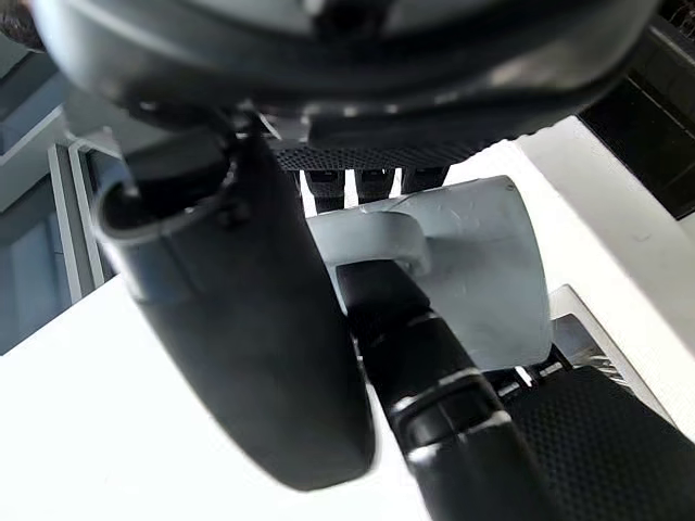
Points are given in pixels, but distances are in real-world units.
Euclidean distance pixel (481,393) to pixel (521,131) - 5 cm.
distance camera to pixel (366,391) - 8 cm.
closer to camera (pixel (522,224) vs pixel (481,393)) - Pixel (481,393).
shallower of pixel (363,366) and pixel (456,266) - Pixel (363,366).
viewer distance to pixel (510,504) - 6 cm.
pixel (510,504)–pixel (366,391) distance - 3 cm.
